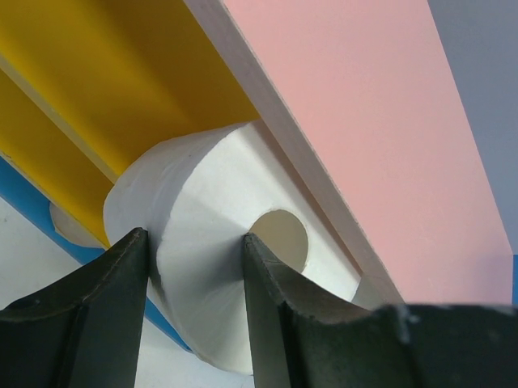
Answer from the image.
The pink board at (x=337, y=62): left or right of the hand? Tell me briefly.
Looks like right.
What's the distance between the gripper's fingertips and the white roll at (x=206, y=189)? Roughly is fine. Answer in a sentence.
It's 3 centimetres.
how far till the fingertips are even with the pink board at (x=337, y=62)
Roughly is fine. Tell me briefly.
Around 5 centimetres to go.
